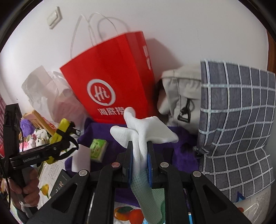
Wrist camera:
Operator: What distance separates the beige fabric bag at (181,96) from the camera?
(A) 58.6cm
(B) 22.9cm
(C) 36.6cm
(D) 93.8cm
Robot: B
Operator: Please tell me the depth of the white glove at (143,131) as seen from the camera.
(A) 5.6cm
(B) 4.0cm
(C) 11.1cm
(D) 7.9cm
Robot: C
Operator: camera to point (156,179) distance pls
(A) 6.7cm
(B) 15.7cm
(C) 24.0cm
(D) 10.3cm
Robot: A
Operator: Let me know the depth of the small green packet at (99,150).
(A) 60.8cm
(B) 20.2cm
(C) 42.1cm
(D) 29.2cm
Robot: D
